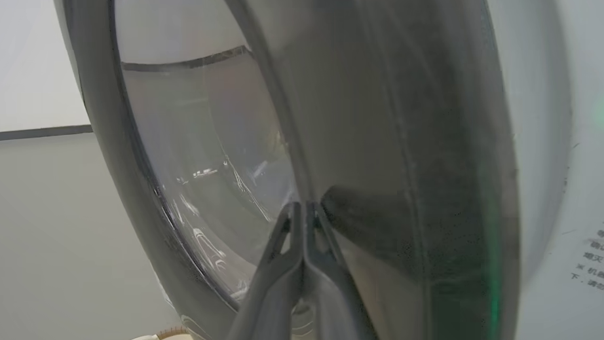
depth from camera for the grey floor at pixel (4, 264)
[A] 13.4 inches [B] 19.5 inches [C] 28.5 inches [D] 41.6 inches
[C] 28.5 inches
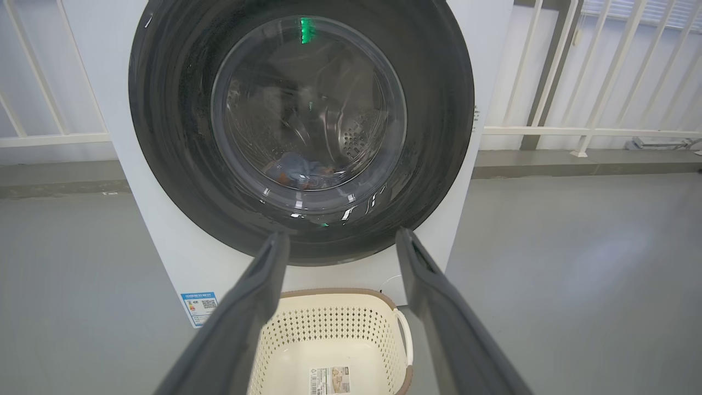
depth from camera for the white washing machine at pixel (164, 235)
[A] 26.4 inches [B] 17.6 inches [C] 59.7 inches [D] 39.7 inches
[B] 17.6 inches
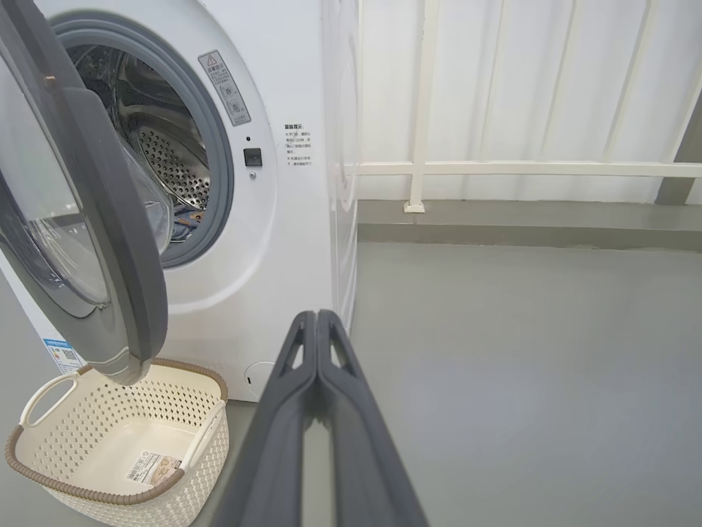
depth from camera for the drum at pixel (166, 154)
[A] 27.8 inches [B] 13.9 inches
[A] 27.8 inches
